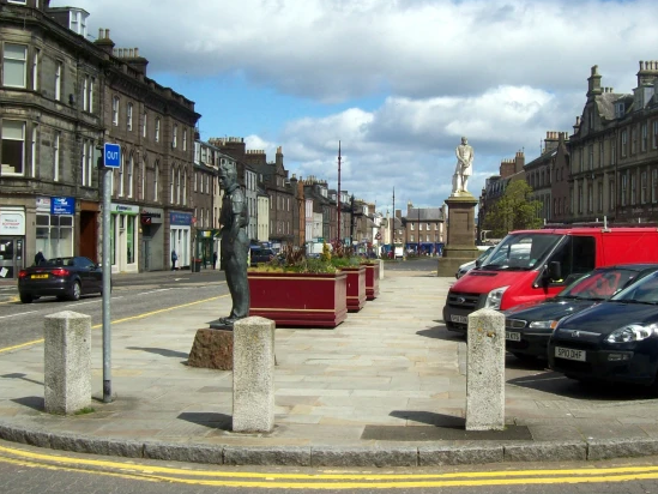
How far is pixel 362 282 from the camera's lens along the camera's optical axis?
20.8 m

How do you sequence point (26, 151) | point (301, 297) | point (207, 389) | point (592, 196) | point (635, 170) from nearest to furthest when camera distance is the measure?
point (207, 389)
point (301, 297)
point (26, 151)
point (635, 170)
point (592, 196)

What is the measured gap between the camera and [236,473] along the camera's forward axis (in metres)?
6.42

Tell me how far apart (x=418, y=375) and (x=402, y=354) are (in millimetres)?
2083

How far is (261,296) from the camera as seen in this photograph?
15830 mm

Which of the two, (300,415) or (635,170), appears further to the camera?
(635,170)

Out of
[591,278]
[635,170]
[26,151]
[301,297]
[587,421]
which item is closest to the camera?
[587,421]

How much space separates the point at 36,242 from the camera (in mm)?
39669

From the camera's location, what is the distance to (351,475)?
6285mm

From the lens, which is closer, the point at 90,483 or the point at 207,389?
the point at 90,483

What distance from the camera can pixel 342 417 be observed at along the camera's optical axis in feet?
25.8

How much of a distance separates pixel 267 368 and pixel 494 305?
23.8ft

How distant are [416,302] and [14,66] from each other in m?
24.6

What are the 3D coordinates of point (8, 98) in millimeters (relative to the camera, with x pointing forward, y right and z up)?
(37612, -14542, 6735)

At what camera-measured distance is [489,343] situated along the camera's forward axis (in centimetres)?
720

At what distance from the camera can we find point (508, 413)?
8035 millimetres

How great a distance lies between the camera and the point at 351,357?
1213cm

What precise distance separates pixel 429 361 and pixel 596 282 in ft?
9.51

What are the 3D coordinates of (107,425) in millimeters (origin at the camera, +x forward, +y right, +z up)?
(7680, -2076, -1671)

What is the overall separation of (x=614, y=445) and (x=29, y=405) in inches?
232

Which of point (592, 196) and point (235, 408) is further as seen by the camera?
point (592, 196)

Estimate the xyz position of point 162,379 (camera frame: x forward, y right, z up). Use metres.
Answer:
(10.20, -2.08, -1.66)

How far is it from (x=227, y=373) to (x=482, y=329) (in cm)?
454
